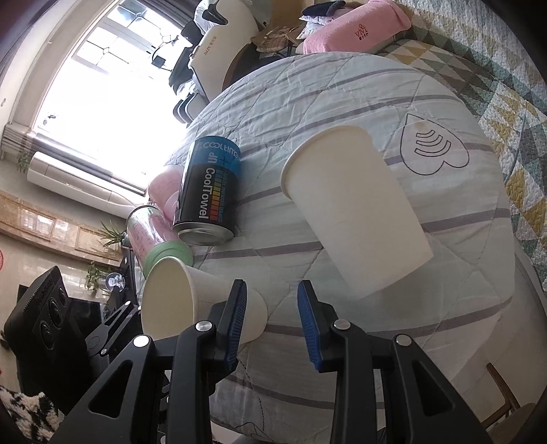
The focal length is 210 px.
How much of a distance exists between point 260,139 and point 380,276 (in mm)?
216

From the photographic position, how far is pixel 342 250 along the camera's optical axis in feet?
0.357

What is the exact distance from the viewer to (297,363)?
0.144 metres

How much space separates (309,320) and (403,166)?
13.7 cm

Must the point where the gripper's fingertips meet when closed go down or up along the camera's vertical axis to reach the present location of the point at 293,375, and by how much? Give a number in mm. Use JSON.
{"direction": "down", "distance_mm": 78}

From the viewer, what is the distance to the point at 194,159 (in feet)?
0.674

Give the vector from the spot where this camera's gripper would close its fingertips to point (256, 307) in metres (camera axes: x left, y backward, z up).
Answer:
(0.011, -0.034, -0.023)

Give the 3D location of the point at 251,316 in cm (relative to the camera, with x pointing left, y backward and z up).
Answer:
(1.4, -15.4, -6.4)

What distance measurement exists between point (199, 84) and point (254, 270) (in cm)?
160.1

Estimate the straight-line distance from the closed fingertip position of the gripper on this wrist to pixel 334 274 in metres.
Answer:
0.051

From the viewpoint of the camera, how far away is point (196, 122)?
37.2cm

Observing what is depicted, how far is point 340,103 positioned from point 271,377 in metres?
0.277

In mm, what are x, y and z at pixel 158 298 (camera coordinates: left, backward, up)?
(85, -140, -49)

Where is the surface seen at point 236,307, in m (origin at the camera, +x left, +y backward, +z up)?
(0.016, -0.095, -0.035)

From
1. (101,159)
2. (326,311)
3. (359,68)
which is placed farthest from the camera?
(101,159)

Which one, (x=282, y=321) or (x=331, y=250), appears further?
(x=282, y=321)

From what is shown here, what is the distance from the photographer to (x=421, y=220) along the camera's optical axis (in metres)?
0.120

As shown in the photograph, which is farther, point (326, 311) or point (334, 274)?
point (334, 274)

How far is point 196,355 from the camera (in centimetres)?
6.2

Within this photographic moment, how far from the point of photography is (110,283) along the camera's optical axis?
1405 millimetres

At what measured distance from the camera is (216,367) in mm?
67

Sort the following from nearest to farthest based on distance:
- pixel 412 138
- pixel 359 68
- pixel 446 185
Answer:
1. pixel 446 185
2. pixel 412 138
3. pixel 359 68

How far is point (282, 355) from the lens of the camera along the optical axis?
0.153 m

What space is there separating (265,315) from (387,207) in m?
0.128

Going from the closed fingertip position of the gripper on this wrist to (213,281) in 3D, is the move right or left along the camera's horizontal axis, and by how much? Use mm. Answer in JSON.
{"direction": "left", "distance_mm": 38}

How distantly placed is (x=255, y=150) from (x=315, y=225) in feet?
0.516

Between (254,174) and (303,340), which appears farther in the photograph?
(254,174)
